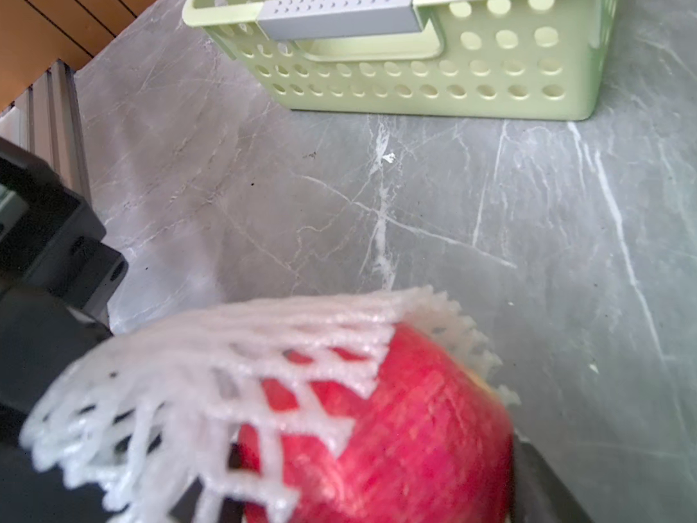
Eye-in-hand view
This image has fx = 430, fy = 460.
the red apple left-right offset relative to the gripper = 0.1 centimetres left
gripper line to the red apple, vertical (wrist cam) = 1.9 centimetres up
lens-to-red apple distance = 7.5 centimetres
